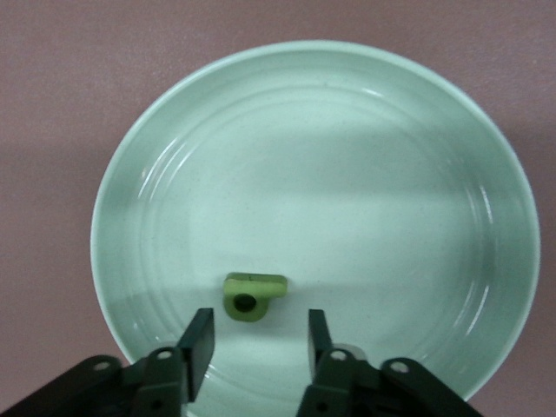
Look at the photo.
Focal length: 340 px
Query: How far from the camera would you say the green plate seen at (347,173) is? Tell me briefly.
Result: Somewhere near 161 mm.
Query: How far from the camera would you say the spot at pixel (41,268) is? Tell me briefly.
Result: Somewhere near 189 mm.
Query: How far from the camera would you say the spot at pixel (353,69) is? Tell me briefly.
Result: Somewhere near 135 mm.
Query: How far from the camera would you say the spot at pixel (531,273) is? Tell me briefly.
Result: Somewhere near 143 mm.
Query: How far from the camera would you say the spot at pixel (431,392) is? Tell me briefly.
Result: Somewhere near 96 mm.
